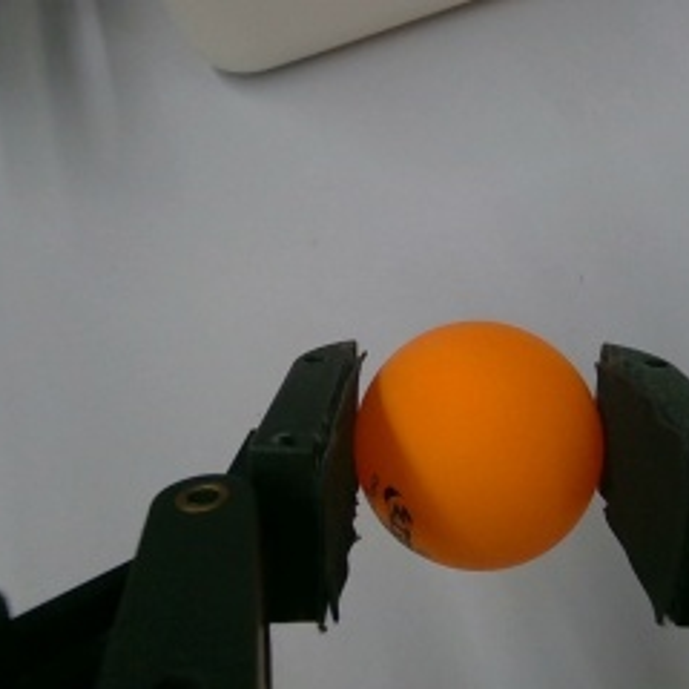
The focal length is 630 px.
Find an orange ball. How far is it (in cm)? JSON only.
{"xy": [477, 440], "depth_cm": 7.3}
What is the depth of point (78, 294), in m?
0.254
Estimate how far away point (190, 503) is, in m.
0.067
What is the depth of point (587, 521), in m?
0.194
